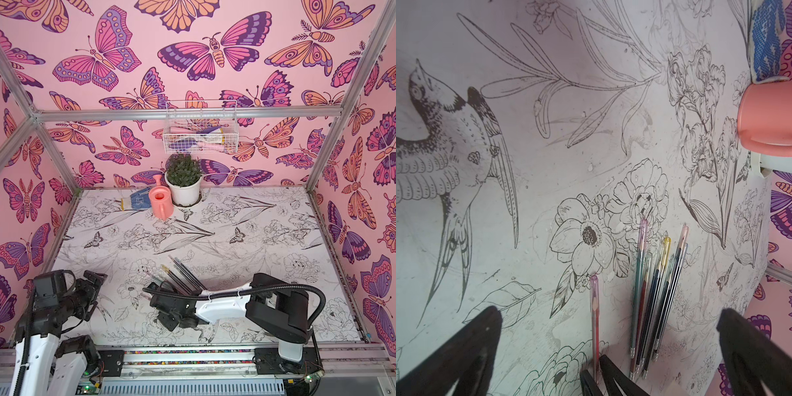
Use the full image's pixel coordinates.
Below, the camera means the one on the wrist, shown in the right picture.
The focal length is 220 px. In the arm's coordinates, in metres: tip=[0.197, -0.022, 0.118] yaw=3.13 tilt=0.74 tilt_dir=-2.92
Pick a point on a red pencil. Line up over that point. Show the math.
Red pencil: at (595, 318)
Spot straight below the gripper: (517, 228)
Offset right in the picture: about 0.073 m
Offset up in the picture: about -0.134 m
Picture right, in the arm's axes = (cos(yaw), sin(yaw)) = (cos(3.13), sin(3.13)) = (-1.000, 0.012)
Picture up, in the arm's axes = (-sin(yaw), cos(yaw)) = (-0.012, -1.000)
Move = offset right * picture right + offset up * picture up = 0.073 * (-1.000, 0.012) + (-0.134) * (-0.012, -1.000) = (-0.071, 0.135) m
Target = tip + move = (0.197, -0.022) + (-0.071, 0.135) = (0.126, 0.113) m
Distance to move = sqrt((-0.071)^2 + 0.135^2) = 0.153 m
Already lined up (within 0.02 m)? 0.153 >= 0.02, so no
